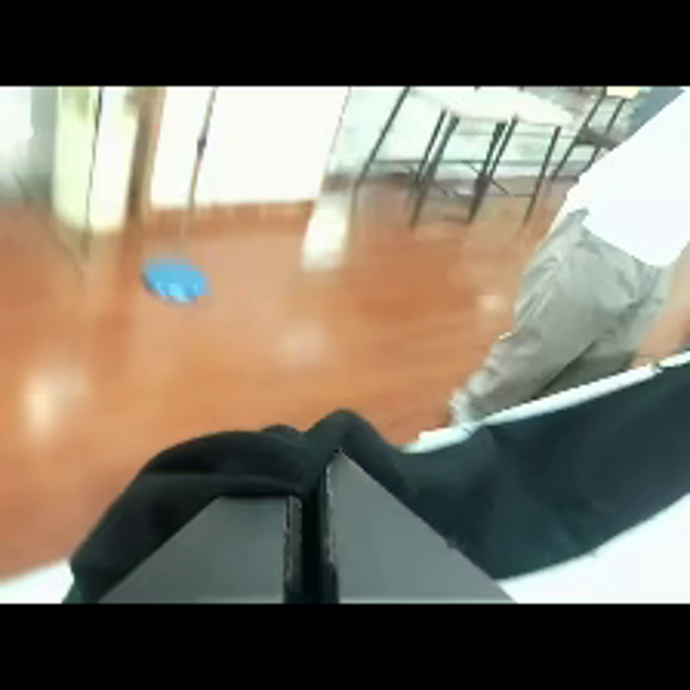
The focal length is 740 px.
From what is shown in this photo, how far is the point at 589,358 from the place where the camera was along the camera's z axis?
164.4 centimetres

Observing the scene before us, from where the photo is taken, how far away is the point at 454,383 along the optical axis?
275.8 cm

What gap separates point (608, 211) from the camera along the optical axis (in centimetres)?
154.4

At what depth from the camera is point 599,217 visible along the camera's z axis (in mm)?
1555

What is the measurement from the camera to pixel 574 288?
1550 mm

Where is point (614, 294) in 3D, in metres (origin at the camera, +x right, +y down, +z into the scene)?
(0.602, -0.129, 1.521)

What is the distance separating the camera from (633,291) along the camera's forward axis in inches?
59.73

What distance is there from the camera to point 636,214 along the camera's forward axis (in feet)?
4.969

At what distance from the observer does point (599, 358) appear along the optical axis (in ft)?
5.382

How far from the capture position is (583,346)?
1.606 m
